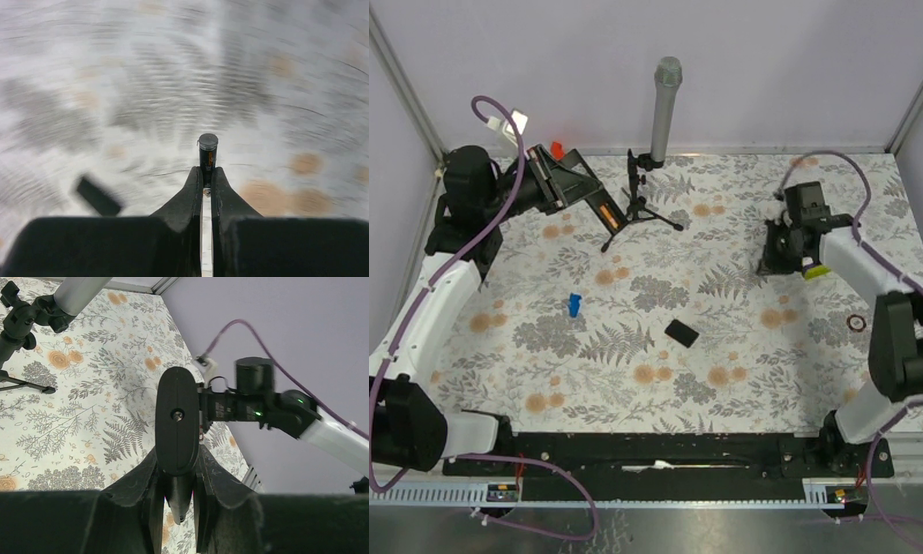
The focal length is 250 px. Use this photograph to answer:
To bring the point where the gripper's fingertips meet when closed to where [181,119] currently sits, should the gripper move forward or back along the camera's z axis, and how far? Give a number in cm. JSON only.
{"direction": "forward", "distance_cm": 7.3}

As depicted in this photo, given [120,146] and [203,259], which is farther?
[120,146]

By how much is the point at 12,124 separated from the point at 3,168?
0.080 m

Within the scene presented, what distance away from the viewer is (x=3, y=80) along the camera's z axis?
11.22 inches

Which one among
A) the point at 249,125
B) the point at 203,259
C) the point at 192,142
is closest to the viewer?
the point at 203,259

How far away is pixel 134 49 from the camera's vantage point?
0.213 metres

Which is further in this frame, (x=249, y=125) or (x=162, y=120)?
(x=162, y=120)

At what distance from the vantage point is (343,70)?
0.522ft

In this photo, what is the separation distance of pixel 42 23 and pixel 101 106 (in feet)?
0.287

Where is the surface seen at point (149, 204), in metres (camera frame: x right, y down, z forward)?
(-0.038, 0.073, 0.279)

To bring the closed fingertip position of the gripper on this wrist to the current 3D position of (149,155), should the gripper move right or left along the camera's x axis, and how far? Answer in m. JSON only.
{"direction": "left", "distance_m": 0.048}

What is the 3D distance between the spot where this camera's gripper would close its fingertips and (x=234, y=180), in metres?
0.086

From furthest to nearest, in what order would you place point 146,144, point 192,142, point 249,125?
1. point 146,144
2. point 192,142
3. point 249,125

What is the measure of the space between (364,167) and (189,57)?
0.160m

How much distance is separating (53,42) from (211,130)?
6.56 inches

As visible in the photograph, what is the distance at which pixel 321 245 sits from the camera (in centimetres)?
2.9

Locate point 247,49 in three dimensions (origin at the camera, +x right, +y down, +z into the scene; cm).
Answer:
(4.6, -6.4, 17.8)

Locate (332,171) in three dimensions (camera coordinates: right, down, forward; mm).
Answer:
(119, 27, 188)

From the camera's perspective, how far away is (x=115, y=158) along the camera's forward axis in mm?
270

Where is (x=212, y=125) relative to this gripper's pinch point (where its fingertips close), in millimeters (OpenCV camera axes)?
(10, -31, 64)

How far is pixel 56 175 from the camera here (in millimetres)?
317

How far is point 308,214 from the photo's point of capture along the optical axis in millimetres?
210

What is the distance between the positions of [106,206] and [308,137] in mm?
236

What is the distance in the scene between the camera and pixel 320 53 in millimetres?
161

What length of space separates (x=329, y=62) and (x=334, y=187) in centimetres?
10.0

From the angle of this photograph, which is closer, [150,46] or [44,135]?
[150,46]

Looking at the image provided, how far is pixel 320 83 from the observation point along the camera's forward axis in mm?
167
